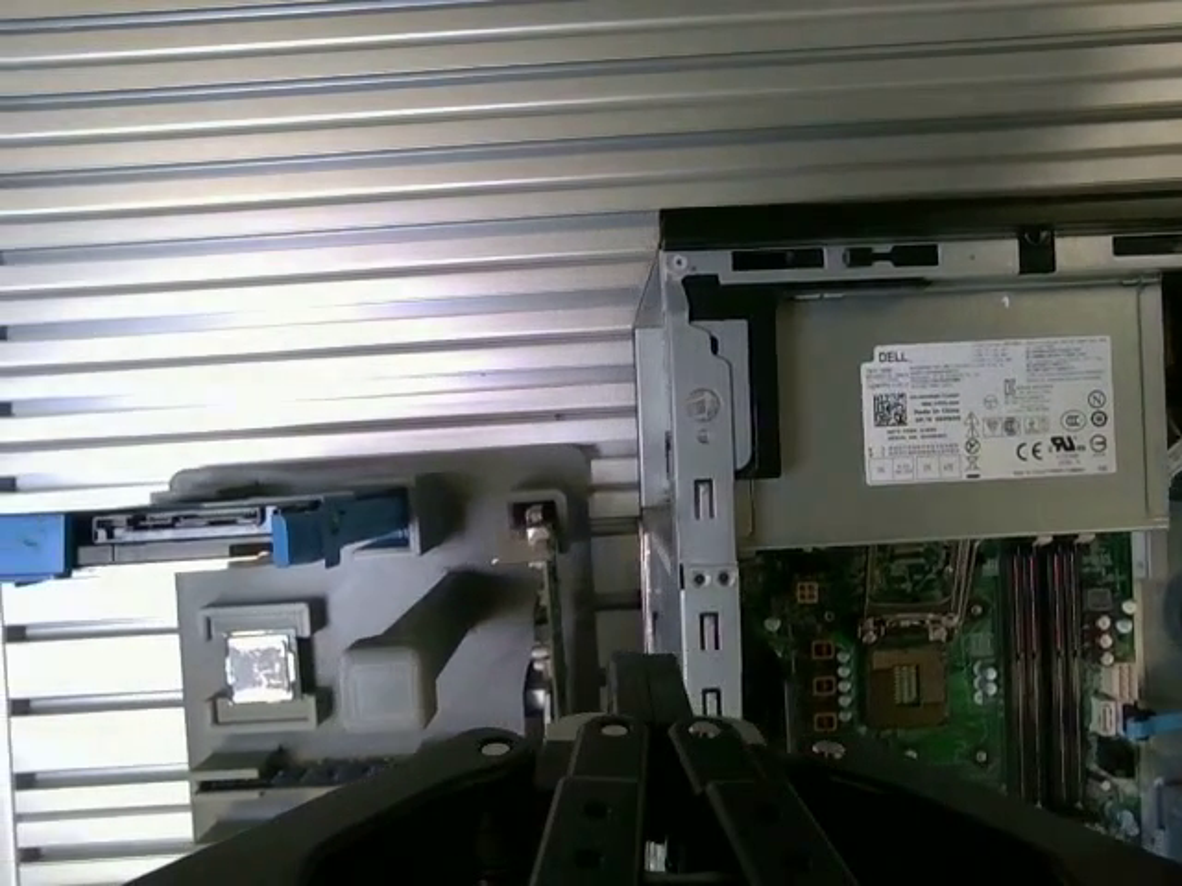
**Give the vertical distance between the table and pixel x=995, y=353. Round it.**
15 centimeters

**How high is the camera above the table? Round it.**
38 centimeters

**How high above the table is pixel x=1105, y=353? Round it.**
15 centimeters

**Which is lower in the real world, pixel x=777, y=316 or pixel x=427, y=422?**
pixel x=427, y=422

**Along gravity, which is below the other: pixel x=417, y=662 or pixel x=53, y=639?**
pixel x=53, y=639

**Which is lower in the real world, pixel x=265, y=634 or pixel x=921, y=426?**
pixel x=265, y=634

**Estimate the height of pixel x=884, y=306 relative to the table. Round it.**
15 centimeters

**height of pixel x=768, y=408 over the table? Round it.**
17 centimeters

